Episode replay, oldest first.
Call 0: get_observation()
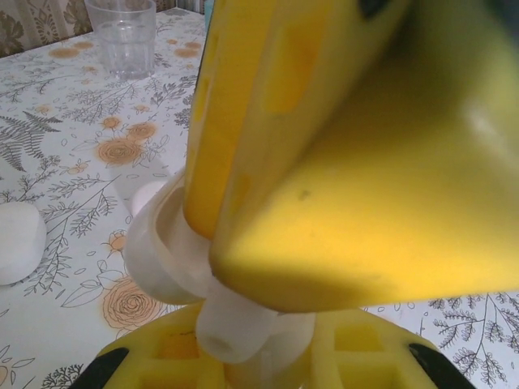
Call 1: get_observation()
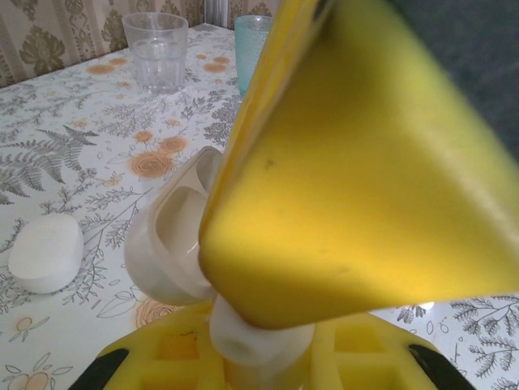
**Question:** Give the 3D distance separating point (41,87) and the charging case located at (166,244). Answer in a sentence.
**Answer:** That's roughly 19.7 inches.

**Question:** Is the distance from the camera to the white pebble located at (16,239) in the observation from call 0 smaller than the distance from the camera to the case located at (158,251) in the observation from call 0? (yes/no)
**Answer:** No

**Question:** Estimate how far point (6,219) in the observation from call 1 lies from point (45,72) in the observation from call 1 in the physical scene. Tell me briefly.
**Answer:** 12.7 inches

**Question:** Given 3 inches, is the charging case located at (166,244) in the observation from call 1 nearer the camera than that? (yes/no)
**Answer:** Yes

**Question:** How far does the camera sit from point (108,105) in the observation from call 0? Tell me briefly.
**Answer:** 15.2 inches.

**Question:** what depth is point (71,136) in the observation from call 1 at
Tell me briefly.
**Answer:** Estimated at 14.1 inches.

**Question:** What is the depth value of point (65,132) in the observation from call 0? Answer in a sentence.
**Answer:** It's 13.2 inches away.

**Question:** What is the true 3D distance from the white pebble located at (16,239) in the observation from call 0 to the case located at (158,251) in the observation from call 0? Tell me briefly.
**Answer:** Roughly 8.5 inches.

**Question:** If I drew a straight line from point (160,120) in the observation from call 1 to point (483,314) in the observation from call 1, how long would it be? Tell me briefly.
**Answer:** Roughly 15.4 inches.

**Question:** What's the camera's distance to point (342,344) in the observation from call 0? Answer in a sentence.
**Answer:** I'd estimate 2.6 inches.

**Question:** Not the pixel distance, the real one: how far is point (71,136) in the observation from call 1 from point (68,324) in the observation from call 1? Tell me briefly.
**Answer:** About 9.2 inches apart.

